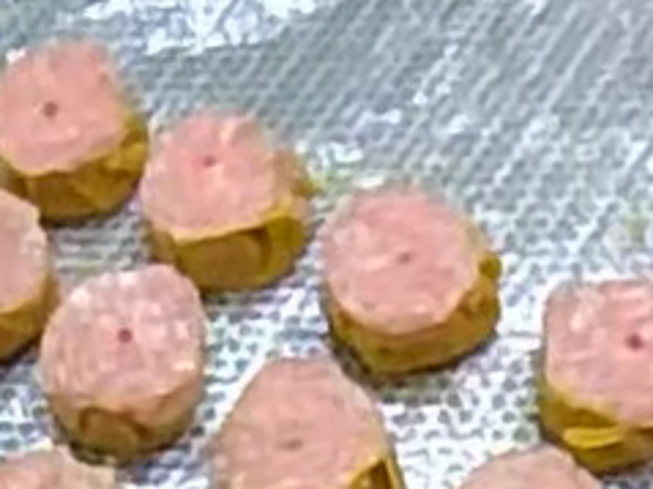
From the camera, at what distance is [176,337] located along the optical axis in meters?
0.427

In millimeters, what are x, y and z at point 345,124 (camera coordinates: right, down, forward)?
(5, -31, 488)

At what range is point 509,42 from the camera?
0.504m

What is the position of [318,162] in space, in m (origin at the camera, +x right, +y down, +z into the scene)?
(-0.002, -0.021, 0.482)

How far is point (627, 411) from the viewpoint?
41.8cm

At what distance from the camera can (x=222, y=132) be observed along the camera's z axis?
460 millimetres

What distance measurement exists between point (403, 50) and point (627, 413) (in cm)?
12.9

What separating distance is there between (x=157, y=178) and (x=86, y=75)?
0.121 feet

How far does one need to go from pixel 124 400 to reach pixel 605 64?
0.527 ft

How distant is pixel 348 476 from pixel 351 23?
5.87 inches

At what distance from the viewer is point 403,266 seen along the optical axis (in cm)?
43.2

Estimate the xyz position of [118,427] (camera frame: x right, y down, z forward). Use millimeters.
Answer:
(-46, 41, 427)

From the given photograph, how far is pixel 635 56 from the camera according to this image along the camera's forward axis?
1.644ft

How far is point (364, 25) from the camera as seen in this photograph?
1.665 feet

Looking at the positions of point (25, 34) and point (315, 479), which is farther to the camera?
point (25, 34)

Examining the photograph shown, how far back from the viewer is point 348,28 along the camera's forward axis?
1.662 feet

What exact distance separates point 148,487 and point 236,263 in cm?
5.6

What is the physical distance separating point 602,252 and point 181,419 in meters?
0.112

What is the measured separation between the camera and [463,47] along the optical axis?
503 millimetres
